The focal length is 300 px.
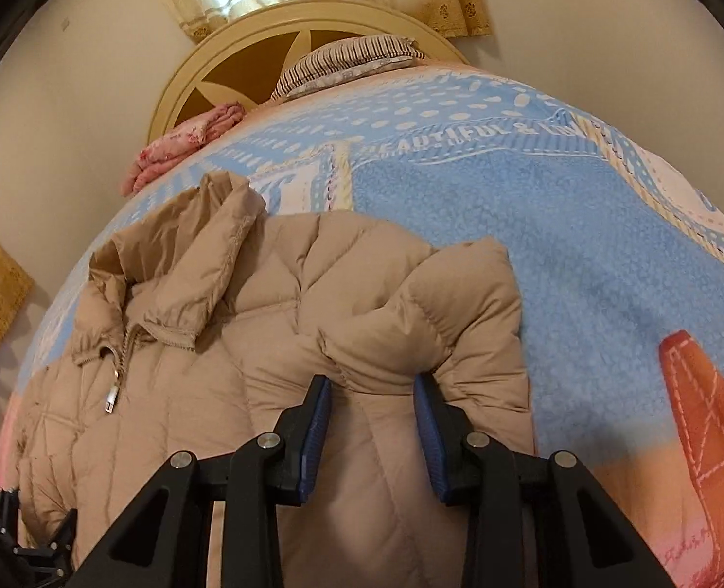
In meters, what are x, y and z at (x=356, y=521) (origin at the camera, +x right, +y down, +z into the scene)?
(-0.002, 0.076, 0.080)

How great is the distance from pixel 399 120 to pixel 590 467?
436 mm

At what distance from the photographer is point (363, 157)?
0.296 metres

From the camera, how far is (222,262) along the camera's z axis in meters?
0.173

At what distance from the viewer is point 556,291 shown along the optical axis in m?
0.128

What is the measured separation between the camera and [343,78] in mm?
921

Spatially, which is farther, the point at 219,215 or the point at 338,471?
the point at 219,215

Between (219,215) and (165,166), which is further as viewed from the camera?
(165,166)

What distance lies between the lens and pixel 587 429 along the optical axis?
82 mm

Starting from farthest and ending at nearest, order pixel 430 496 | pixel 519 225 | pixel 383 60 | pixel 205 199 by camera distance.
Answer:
pixel 383 60 > pixel 205 199 > pixel 519 225 > pixel 430 496

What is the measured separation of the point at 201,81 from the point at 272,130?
3.636 ft

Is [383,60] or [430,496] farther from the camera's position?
[383,60]

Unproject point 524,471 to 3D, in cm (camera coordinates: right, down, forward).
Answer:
(4.4, 4.8, 6.2)

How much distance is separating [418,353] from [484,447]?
0.153 feet

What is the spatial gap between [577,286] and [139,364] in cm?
28.5

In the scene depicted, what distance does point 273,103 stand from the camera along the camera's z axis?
1092 mm

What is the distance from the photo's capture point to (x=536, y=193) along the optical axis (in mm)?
184

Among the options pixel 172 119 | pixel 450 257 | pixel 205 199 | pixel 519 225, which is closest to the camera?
pixel 450 257

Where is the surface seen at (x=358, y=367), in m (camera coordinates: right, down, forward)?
(-0.001, 0.028, 0.113)

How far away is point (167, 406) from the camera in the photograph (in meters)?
0.137

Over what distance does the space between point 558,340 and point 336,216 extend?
0.493ft

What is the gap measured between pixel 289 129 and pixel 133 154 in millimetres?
1757

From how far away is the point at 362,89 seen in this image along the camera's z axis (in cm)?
69.2
